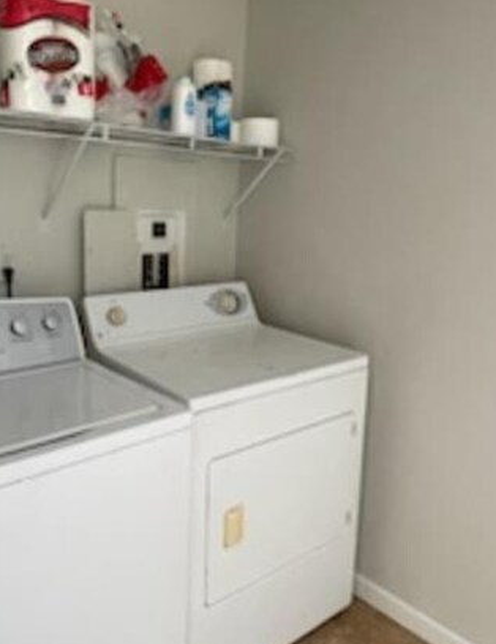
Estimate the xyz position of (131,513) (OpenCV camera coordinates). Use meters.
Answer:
(-0.25, 0.40, 1.27)

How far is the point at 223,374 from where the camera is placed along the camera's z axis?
63.7 inches

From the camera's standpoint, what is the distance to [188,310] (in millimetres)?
2057

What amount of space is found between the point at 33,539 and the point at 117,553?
0.67 feet

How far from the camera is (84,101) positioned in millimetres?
1482

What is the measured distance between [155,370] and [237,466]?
13.3 inches

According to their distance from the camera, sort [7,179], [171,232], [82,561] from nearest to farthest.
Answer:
[82,561], [7,179], [171,232]

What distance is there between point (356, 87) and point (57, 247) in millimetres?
1095

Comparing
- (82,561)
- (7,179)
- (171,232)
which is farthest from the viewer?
(171,232)

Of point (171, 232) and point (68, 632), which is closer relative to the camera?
point (68, 632)

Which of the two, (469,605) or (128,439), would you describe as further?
(469,605)

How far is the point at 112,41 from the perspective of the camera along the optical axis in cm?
171

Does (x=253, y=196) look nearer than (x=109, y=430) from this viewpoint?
No

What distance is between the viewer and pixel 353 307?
6.70 ft

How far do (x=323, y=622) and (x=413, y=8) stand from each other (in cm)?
194

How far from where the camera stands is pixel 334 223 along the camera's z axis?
2.06 metres

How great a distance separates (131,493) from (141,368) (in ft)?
1.43

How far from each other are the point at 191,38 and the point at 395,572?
6.50 ft

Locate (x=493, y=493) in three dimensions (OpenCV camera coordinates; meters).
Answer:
(0.70, 0.49, 1.76)

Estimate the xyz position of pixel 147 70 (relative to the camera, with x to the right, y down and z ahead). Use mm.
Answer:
(-308, -768, 1780)

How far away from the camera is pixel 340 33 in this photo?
196 centimetres

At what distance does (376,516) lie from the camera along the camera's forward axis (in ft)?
6.82

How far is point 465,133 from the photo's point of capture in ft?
5.55
